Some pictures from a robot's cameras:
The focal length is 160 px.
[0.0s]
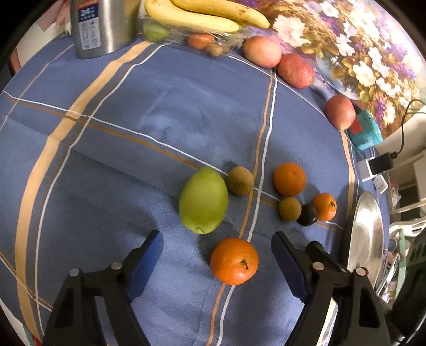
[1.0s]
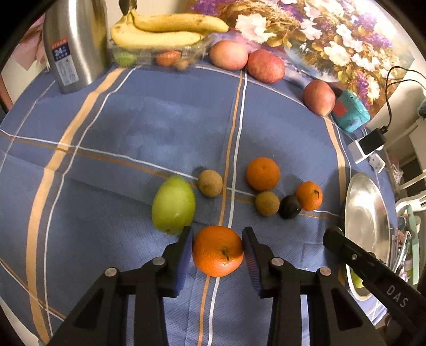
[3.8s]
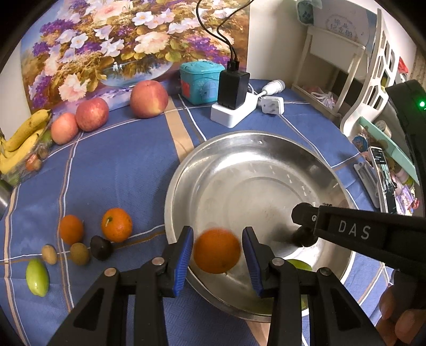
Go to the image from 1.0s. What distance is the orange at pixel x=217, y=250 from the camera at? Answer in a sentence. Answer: The camera sees the orange at pixel x=217, y=250 at a depth of 10.7 centimeters.
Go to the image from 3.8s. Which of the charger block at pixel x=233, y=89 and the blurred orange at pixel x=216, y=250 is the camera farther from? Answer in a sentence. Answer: Comparing how far the charger block at pixel x=233, y=89 and the blurred orange at pixel x=216, y=250 are from the camera, the farther is the charger block.
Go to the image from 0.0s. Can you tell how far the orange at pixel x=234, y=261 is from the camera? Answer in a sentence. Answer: The orange at pixel x=234, y=261 sits 11.0 centimeters from the camera.
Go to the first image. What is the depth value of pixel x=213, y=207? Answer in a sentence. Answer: The distance between the camera and pixel x=213, y=207 comes out to 11.3 centimeters.
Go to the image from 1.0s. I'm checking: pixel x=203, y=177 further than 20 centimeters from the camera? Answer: no
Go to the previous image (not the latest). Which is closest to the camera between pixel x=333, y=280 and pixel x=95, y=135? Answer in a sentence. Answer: Depth-wise, of pixel x=333, y=280 and pixel x=95, y=135, the nearer is pixel x=333, y=280.
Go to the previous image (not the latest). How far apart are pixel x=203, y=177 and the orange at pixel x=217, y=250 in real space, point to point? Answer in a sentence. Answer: Going straight from pixel x=203, y=177 to the orange at pixel x=217, y=250 covers 7.3 centimeters.
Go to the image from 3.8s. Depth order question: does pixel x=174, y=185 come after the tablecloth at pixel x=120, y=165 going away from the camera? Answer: no
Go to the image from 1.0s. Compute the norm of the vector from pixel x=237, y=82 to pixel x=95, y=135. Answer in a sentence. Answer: The distance of pixel x=237, y=82 from pixel x=95, y=135 is about 23.9 centimeters.
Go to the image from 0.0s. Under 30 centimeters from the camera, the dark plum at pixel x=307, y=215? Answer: yes
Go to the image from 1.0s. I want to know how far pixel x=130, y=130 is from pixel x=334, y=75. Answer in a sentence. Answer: distance from pixel x=130, y=130 to pixel x=334, y=75 is roughly 45.1 centimeters
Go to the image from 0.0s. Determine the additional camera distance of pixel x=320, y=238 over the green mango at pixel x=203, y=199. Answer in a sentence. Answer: Depth-wise, pixel x=320, y=238 exceeds the green mango at pixel x=203, y=199 by 6.7 centimeters.
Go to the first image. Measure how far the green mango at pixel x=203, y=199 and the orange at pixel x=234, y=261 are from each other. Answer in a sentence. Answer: Measured in 3D, the distance from the green mango at pixel x=203, y=199 to the orange at pixel x=234, y=261 is 5.1 centimeters.
